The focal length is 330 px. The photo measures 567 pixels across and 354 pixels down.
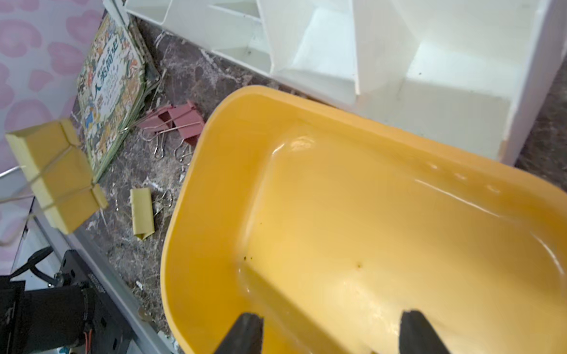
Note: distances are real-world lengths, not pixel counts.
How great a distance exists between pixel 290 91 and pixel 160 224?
0.687 ft

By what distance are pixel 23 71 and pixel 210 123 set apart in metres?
0.540

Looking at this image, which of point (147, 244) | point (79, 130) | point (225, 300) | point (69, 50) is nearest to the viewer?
point (225, 300)

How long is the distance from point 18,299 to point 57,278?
0.125 m

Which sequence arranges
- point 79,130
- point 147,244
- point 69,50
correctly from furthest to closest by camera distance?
1. point 69,50
2. point 79,130
3. point 147,244

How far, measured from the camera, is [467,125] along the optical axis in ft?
0.594

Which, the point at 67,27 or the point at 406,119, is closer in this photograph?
the point at 406,119

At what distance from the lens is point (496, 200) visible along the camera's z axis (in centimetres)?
16.6

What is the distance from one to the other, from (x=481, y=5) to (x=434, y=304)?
0.490ft

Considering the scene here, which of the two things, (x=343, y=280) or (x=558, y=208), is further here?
(x=343, y=280)

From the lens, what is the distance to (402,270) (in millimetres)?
197

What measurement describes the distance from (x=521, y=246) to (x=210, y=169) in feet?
0.667

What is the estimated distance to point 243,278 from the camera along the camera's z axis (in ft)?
0.928

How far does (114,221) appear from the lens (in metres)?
0.458

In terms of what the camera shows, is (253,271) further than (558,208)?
Yes

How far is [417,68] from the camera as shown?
0.204 m

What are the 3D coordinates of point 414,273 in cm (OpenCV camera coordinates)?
(8.0, 5.4, 19.2)

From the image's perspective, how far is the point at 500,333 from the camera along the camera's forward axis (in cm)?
16.1

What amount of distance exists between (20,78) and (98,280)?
372 millimetres

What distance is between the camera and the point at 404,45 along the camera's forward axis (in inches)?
7.58

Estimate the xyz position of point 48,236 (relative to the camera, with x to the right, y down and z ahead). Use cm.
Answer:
(-37.3, 8.6, 59.0)

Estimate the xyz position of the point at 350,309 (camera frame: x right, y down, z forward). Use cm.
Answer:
(4.6, 8.1, 21.8)

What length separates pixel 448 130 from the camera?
188 millimetres
